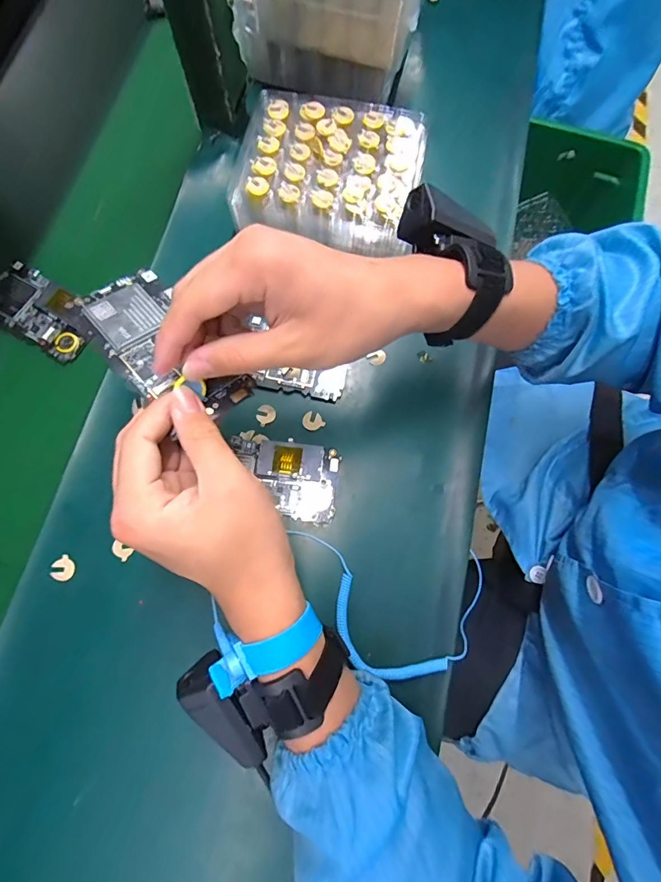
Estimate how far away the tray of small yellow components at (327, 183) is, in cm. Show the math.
Opposite edges: (240, 147), (419, 185)
Actual span ~ 17.8 cm
Span in the image = sqrt((419 - 240)**2 + (185 - 147)**2) = 183 px
Focal length ~ 430 px
Depth = focal length * actual span / span in the image = 430 * 17.8 / 183 = 41.8 cm
